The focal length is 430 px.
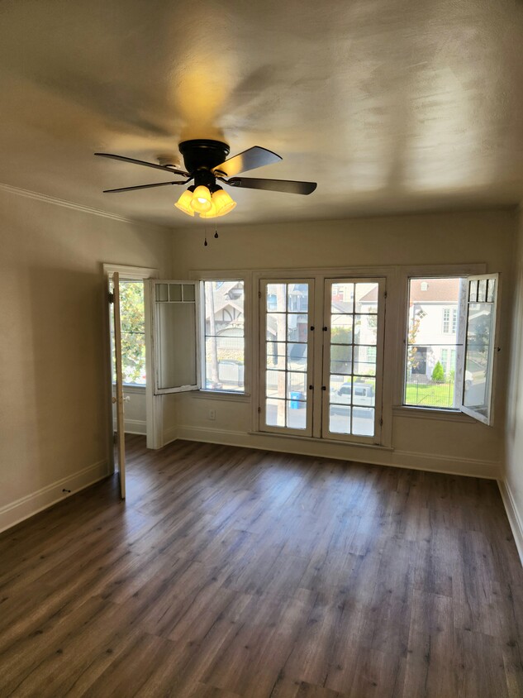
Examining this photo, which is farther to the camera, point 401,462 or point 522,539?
point 401,462

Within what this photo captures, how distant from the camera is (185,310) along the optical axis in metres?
5.39

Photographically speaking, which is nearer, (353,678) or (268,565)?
(353,678)

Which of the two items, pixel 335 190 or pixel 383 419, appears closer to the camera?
pixel 335 190

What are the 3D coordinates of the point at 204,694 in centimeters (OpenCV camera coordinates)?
(-26, 160, 198)

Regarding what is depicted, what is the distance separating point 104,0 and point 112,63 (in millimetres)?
343

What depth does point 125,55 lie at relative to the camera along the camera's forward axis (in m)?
1.55

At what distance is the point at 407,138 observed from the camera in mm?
2328

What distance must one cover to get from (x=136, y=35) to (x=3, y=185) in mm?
2441

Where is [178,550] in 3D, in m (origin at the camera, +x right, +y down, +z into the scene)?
(-0.61, 1.47, 3.12)

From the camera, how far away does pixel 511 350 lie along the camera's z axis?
4078mm

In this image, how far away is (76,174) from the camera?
3.04m

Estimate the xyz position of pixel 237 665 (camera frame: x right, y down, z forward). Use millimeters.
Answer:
(-121, 1591, 2148)

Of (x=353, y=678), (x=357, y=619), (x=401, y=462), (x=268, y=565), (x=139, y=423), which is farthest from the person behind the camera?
(x=139, y=423)

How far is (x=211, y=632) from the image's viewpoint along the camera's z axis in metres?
2.36

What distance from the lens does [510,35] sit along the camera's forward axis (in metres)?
1.41

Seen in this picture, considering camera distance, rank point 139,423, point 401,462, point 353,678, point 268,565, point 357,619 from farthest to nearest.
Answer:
1. point 139,423
2. point 401,462
3. point 268,565
4. point 357,619
5. point 353,678

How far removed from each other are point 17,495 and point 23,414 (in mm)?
665

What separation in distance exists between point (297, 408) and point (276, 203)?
7.85 ft

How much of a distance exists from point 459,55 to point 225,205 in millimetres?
1250

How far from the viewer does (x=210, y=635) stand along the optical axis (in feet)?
7.68

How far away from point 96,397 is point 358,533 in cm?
280

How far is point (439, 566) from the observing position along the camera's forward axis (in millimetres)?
2941
